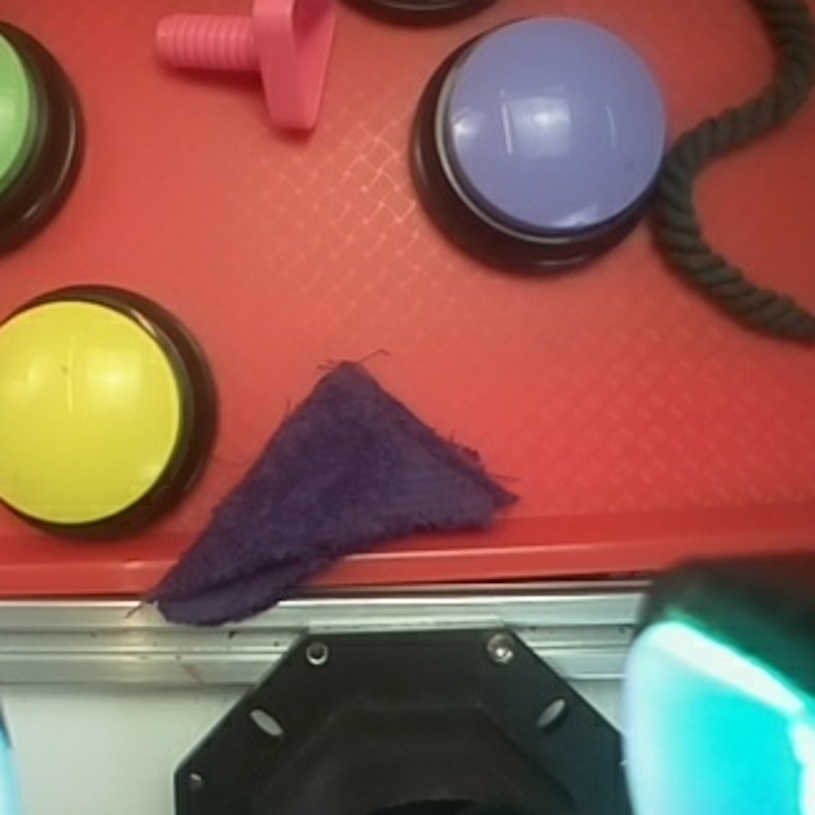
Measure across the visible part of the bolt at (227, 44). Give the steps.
Real size ≈ 6.0 cm
Edge pixels: (158, 31), (328, 65)
Size in the image = sqrt((328 - 158)^2 + (65 - 31)^2) = 173 px
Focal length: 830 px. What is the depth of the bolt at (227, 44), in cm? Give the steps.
Depth = focal length * real size / size in the image = 830 * 6.0 / 173 = 28.8 cm
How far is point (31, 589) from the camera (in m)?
0.283
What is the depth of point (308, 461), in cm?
28.1
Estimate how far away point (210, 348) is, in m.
0.293
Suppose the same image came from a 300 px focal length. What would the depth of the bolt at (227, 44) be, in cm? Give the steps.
Depth = focal length * real size / size in the image = 300 * 6.0 / 173 = 10.4 cm
